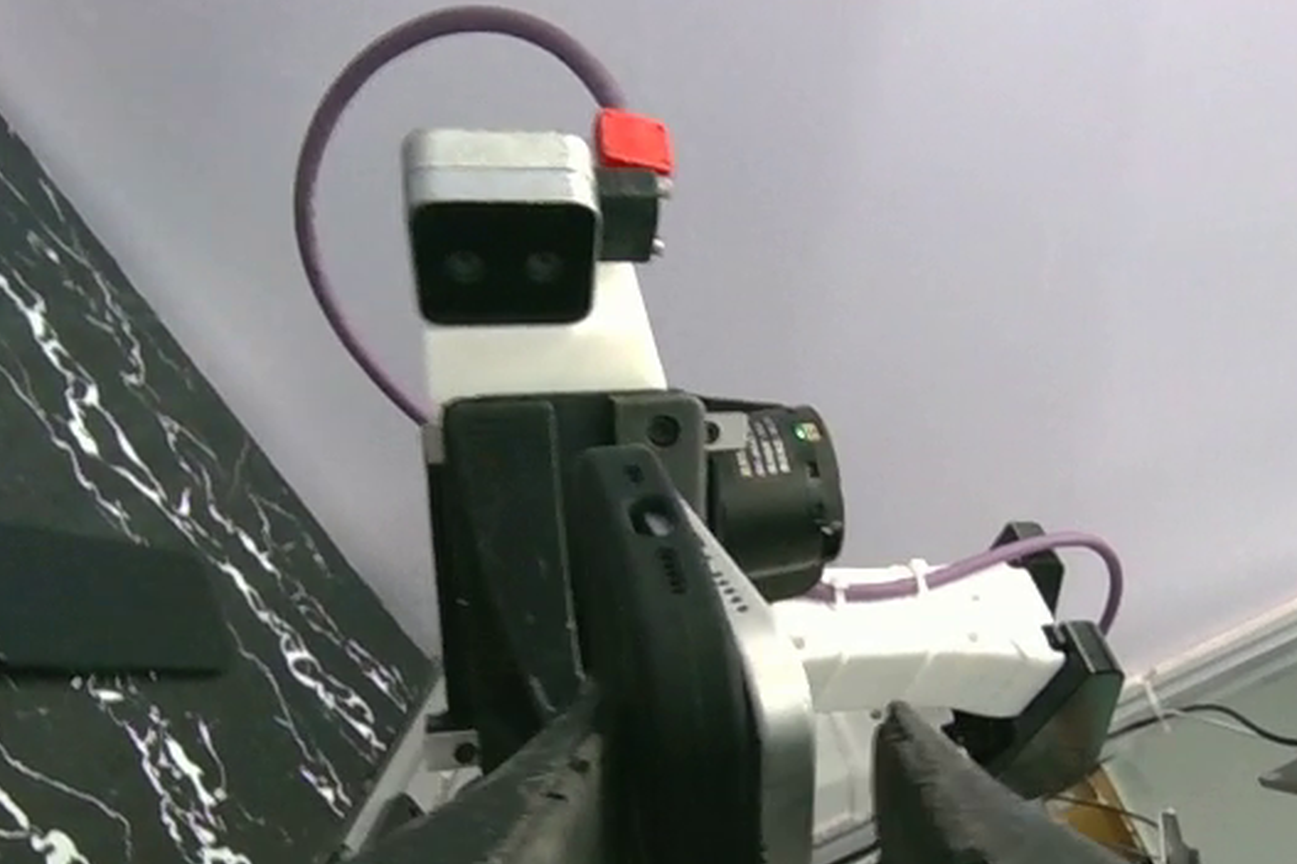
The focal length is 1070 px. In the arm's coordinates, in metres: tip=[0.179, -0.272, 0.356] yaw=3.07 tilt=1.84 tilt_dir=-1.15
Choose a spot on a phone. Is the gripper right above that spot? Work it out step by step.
Phone: pixel (710, 798)
Where the gripper would land: left of the image
Offset right in the image ≈ 0.001 m
Offset up in the image ≈ -0.018 m
Image right, in the arm's axes = (cos(yaw), sin(yaw)) = (cos(3.07), sin(3.07)) = (-0.997, 0.072)
Image up, in the arm's axes = (-sin(yaw), cos(yaw)) = (-0.072, -0.997)
Move = offset right × image right + offset up × image up = 0.001 × (-0.997, 0.072) + (-0.018) × (-0.072, -0.997) = (0.000, 0.018) m
Target = tip + move = (0.179, -0.272) + (0.000, 0.018) = (0.179, -0.254) m
Length of the move = √(0.000² + 0.018²) = 0.018 m
Lined up (within 0.02 m)? 0.018 < 0.02, so yes
